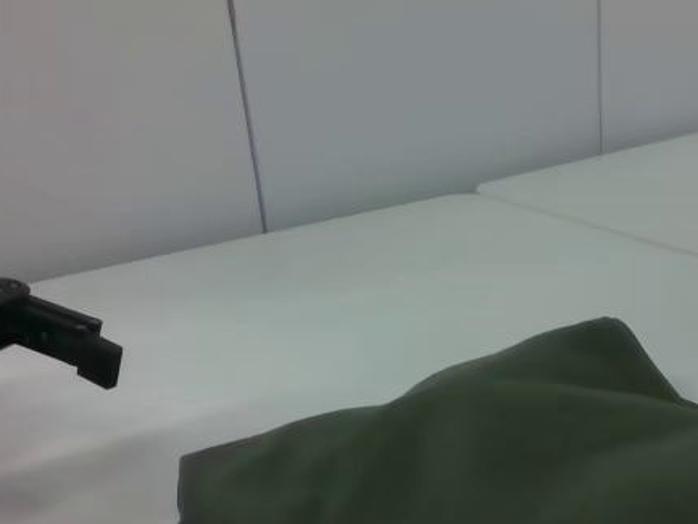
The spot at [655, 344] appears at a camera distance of 55.0 cm.
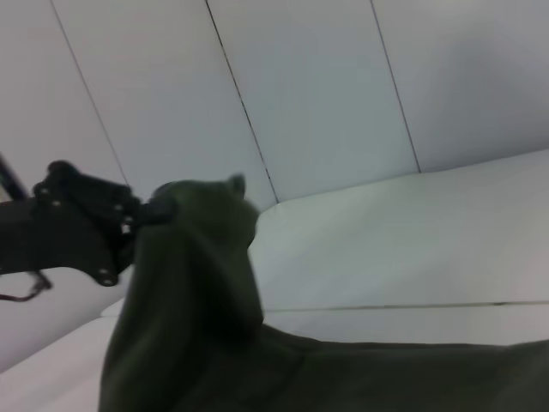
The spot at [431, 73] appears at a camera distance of 101.2 cm.
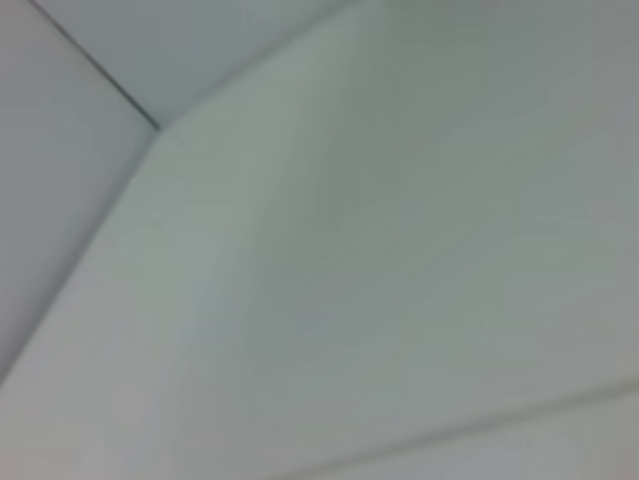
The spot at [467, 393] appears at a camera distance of 47.5 cm.
